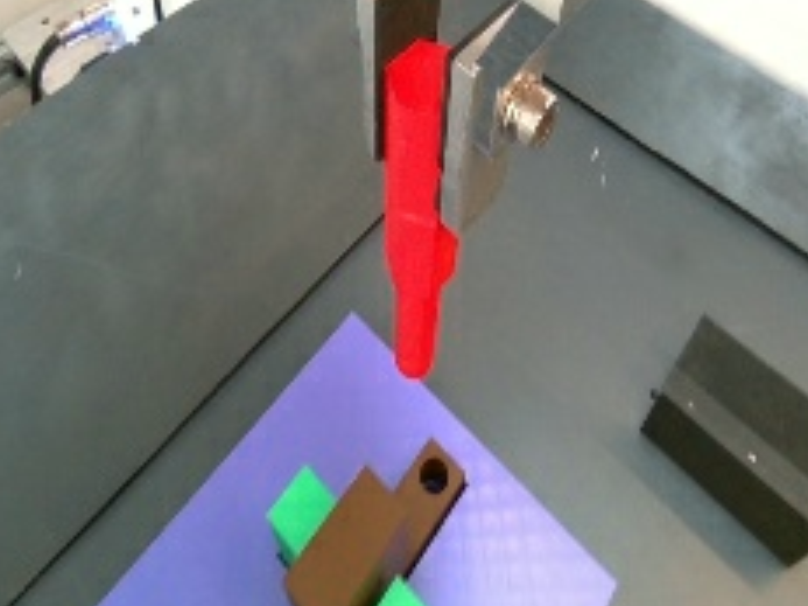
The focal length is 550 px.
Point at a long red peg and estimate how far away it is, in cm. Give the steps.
Pixel: (421, 253)
Edge pixels: (421, 43), (421, 376)
Size in pixels = 376 − 43 = 333 px
Actual size ≈ 10.0 cm
Distance from the camera = focal length × actual size / size in pixels = 550 × 10.0 / 333 = 16.5 cm
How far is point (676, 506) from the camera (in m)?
0.41
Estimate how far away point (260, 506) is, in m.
0.36
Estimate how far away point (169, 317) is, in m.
0.43
